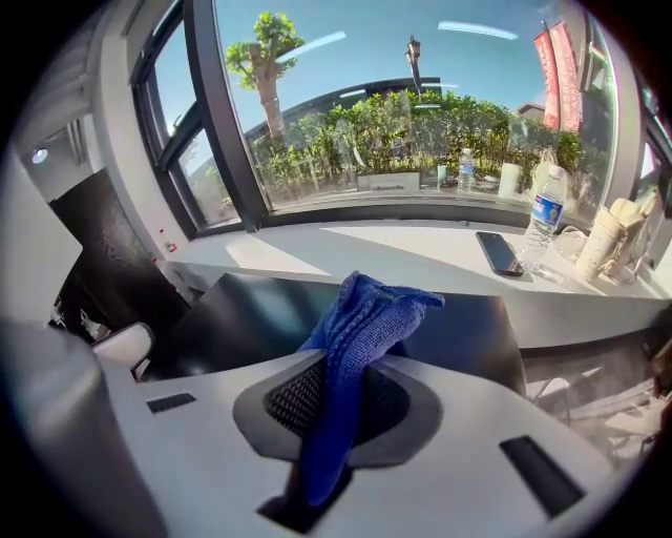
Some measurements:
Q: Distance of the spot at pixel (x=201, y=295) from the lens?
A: That's 102.9 centimetres.
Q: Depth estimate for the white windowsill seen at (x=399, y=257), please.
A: Roughly 36.4 centimetres.
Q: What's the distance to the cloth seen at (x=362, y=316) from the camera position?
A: I'd say 9.5 centimetres.
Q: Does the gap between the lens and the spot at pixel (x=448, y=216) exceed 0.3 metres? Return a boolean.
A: True
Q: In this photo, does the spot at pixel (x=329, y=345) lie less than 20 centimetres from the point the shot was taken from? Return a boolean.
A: True
